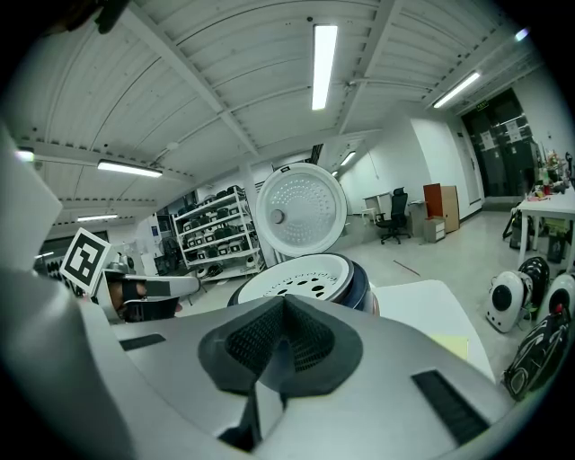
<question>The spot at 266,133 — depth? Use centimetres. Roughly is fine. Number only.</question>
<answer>246</answer>
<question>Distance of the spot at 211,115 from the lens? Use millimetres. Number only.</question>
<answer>1513</answer>
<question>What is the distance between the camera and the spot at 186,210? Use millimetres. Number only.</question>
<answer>3006</answer>
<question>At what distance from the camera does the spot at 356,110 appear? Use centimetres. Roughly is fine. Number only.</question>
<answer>203</answer>
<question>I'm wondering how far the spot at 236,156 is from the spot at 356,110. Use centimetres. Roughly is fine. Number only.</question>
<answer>286</answer>
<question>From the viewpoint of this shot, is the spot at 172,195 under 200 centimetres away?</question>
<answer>No.</answer>
